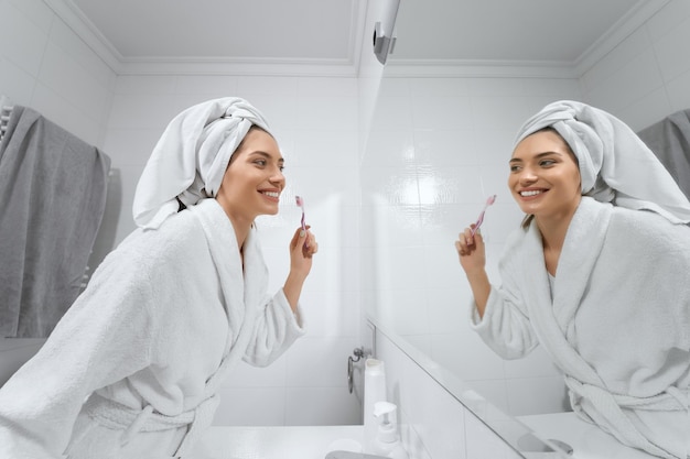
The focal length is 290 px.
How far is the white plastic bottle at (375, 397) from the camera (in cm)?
82.5
